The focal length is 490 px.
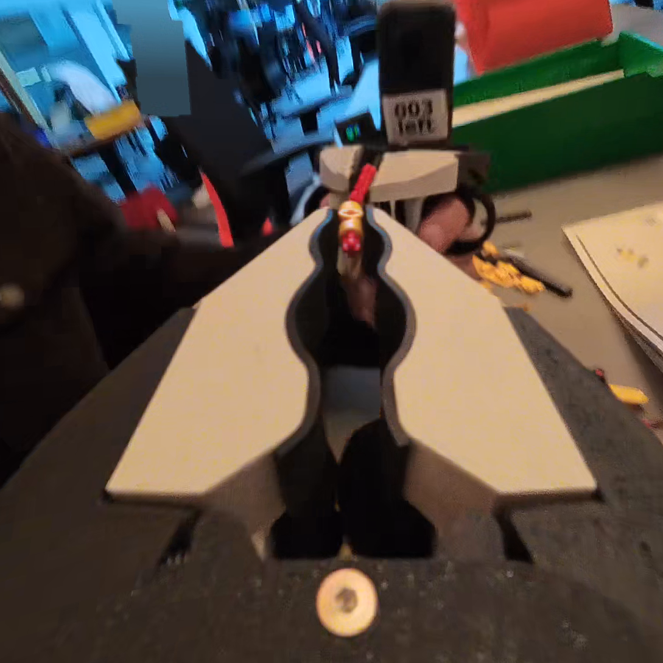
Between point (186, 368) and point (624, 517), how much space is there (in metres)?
0.067

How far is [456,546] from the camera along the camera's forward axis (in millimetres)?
61

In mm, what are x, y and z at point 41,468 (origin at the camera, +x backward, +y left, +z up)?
(-72, 39, -18)

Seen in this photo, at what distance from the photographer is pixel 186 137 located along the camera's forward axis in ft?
3.726

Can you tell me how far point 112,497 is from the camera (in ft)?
0.225

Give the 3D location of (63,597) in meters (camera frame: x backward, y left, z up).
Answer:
(-0.060, 0.029, -0.028)

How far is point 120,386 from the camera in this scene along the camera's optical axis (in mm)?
83

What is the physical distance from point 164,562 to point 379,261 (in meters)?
0.072

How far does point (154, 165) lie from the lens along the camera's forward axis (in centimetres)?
442.2

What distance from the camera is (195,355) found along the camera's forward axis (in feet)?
0.287

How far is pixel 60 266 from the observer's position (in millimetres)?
350

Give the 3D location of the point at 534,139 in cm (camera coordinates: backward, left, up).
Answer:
(-52.1, -23.1, 22.1)

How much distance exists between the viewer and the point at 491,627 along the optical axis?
0.052 meters

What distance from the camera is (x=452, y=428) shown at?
74 mm
